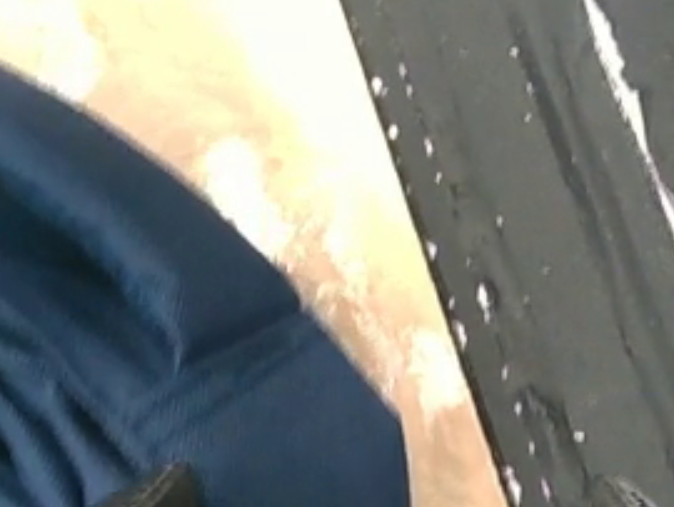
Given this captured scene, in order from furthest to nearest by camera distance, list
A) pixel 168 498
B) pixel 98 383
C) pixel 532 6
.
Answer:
1. pixel 532 6
2. pixel 98 383
3. pixel 168 498

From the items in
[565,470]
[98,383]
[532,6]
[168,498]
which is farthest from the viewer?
[532,6]

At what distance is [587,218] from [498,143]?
31 millimetres

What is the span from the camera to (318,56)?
0.907ft

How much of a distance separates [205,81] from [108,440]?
0.480 feet

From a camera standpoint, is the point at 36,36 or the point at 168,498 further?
the point at 36,36

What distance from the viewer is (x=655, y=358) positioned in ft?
0.76

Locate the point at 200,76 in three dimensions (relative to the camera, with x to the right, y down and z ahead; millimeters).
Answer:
(-37, -49, 284)

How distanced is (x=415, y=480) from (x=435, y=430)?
0.044ft

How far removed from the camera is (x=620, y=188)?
9.52 inches

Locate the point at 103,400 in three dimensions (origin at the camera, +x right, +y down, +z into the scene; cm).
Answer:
(-3.7, 2.4, 15.9)

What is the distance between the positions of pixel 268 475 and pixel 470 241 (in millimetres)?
106

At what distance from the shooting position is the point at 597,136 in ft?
0.81

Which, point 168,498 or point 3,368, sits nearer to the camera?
point 168,498

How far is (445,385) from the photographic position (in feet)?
0.80

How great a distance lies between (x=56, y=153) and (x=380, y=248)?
10.7 centimetres

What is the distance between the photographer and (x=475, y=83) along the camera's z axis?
0.26 metres

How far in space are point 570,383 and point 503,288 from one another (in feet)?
0.10

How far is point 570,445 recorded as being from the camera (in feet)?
0.76

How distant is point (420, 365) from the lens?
0.25m

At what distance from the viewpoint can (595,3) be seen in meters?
0.25

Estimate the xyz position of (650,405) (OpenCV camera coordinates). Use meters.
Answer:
(0.076, 0.037, 0.228)

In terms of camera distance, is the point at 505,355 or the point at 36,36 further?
the point at 36,36
